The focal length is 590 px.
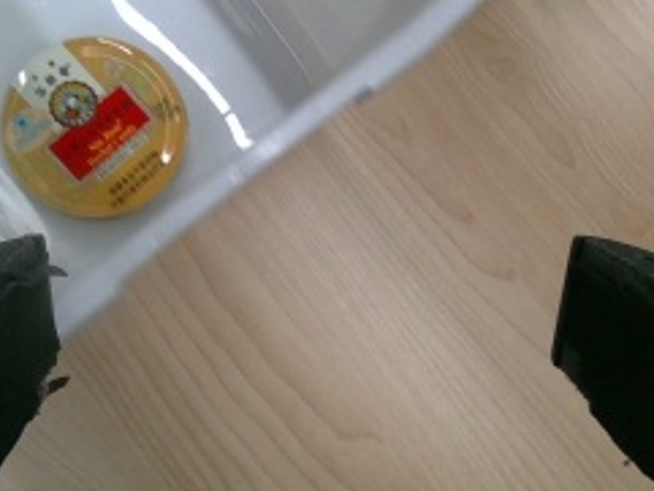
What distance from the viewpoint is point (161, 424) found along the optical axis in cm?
24.1

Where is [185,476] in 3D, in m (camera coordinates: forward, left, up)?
(0.243, 0.059, -0.096)

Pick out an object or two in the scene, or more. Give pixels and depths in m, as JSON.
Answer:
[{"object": "tin", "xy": [93, 123], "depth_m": 0.209}]

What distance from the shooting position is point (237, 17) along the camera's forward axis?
25.2 centimetres

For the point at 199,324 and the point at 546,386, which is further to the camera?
the point at 546,386

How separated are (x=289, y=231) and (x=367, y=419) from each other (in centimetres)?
8.9

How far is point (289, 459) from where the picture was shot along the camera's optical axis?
0.834 feet

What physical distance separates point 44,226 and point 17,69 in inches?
2.62

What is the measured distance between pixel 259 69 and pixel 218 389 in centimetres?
13.9

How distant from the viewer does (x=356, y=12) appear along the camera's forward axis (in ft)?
0.869

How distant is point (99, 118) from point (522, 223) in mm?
192

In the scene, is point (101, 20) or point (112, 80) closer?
point (112, 80)

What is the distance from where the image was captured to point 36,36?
231 mm

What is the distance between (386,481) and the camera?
265 mm

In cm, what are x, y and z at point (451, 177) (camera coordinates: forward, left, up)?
(27.5, -5.5, 3.1)

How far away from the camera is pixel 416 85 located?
0.894ft

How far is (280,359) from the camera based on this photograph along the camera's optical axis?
0.254 meters

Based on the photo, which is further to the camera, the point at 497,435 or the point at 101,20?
the point at 497,435
